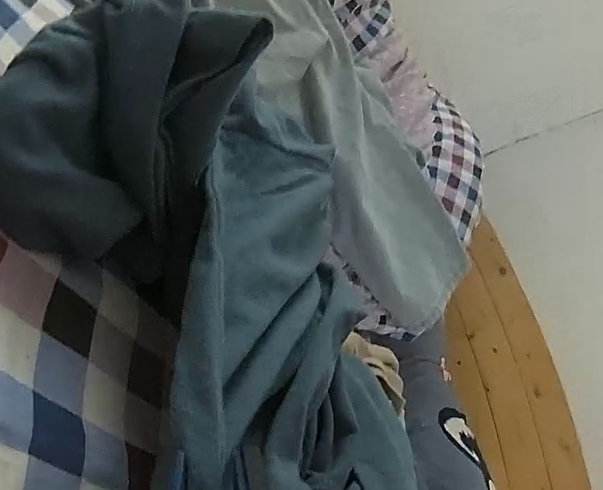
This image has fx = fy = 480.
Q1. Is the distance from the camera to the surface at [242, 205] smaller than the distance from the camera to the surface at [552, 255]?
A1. yes

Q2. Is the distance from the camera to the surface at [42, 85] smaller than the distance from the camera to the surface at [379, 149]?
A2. yes

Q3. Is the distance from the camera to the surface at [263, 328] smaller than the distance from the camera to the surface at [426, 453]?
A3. yes

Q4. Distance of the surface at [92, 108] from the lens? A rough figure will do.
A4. about 163 mm

